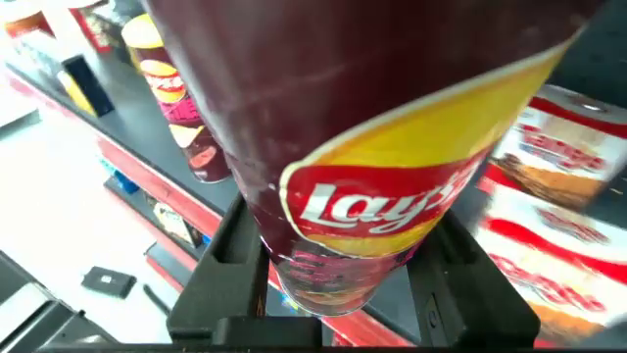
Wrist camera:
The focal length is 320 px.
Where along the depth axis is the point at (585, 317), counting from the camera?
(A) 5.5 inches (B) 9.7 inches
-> B
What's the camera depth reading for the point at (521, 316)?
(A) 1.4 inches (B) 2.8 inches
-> B
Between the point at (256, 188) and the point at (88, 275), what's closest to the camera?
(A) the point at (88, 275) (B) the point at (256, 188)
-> B
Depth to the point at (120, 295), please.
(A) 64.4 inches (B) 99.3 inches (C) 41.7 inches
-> A
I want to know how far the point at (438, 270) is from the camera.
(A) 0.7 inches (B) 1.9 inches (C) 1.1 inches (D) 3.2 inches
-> D
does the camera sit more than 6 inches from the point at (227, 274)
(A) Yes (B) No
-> B
